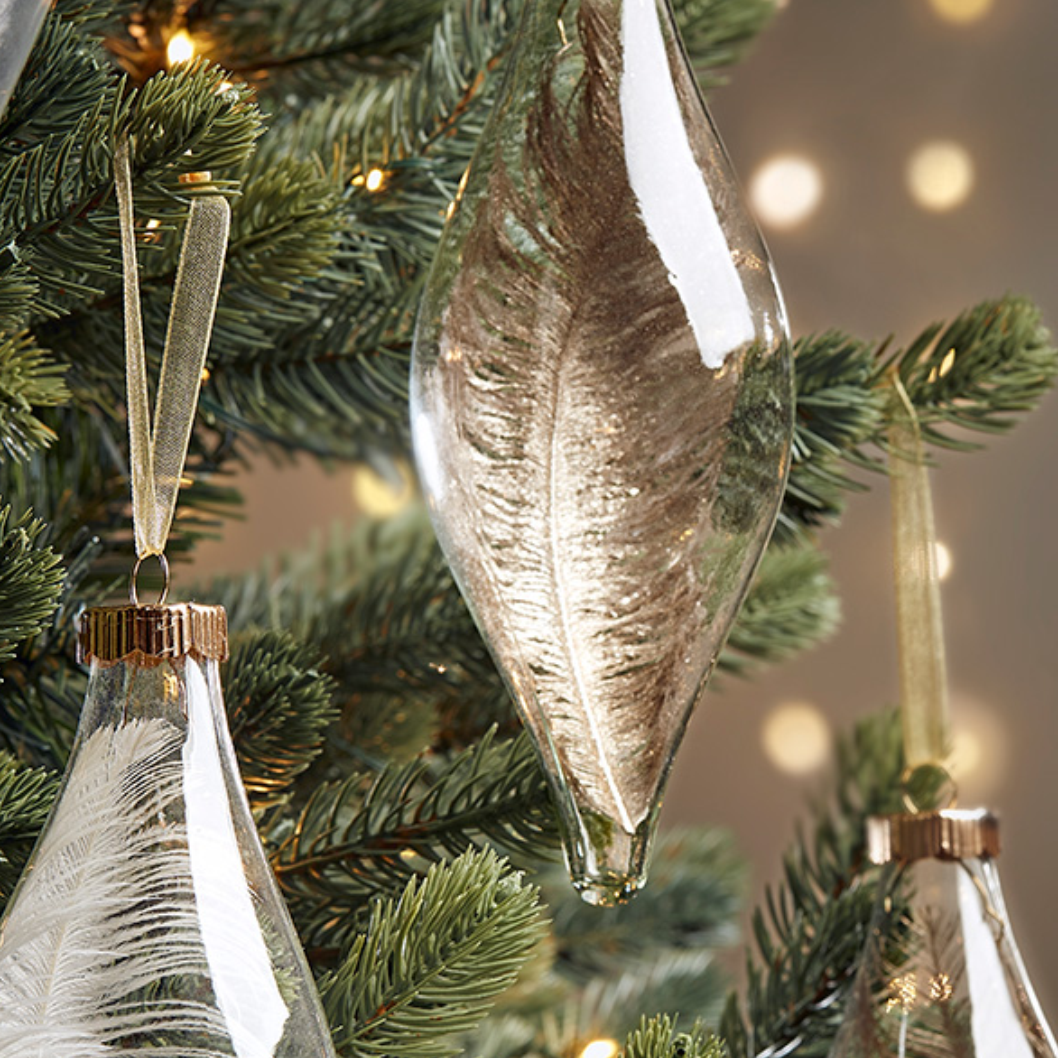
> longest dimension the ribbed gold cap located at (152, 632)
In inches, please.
0.8
